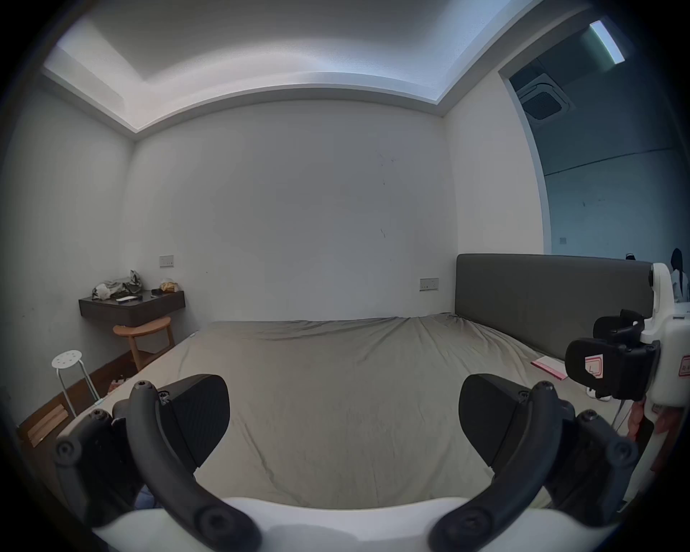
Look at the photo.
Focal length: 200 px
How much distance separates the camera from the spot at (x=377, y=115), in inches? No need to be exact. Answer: 54 inches
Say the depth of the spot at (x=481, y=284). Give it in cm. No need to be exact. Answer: 123 centimeters
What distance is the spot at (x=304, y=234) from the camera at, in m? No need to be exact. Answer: 1.42 meters
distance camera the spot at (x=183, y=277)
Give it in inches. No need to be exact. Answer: 53 inches
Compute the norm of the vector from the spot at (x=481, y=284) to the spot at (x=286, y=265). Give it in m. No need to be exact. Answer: 1.40 meters
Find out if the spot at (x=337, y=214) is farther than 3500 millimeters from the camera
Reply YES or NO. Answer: NO
